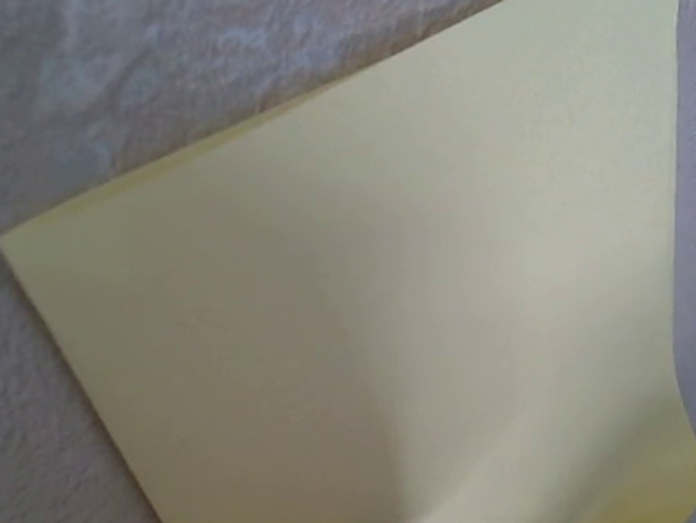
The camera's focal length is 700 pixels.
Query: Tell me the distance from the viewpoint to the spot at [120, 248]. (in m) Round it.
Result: 0.06
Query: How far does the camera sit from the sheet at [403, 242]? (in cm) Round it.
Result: 8
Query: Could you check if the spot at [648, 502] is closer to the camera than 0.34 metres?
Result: yes
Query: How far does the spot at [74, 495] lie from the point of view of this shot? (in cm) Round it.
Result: 6
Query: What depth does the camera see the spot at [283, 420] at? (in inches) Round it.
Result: 3
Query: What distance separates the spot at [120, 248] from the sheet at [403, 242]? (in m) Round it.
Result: 0.03
